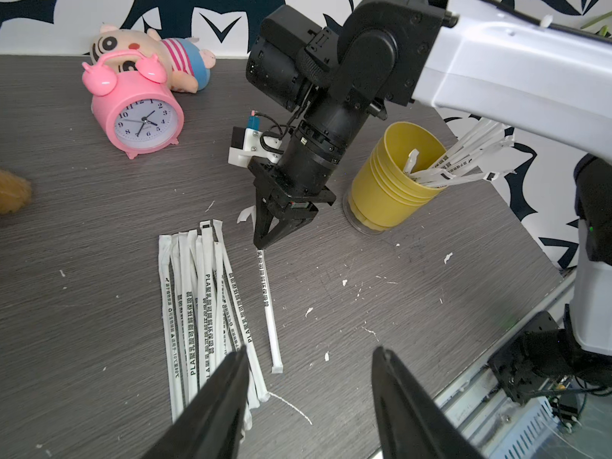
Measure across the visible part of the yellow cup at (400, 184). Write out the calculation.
Real size ≈ 10.3 cm
Edges: (365, 162), (426, 202)
Apparent size = √((426 − 365)² + (202 − 162)²) = 73 px
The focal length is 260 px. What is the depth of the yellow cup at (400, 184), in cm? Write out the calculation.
Distance from the camera = focal length × real size ÷ apparent size = 260 × 10.3 ÷ 73 = 36.7 cm
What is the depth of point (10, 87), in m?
0.387
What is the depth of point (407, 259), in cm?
47.2
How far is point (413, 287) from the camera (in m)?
0.447
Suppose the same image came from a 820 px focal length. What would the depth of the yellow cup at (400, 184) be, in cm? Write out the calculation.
Distance from the camera = focal length × real size ÷ apparent size = 820 × 10.3 ÷ 73 = 115.7 cm
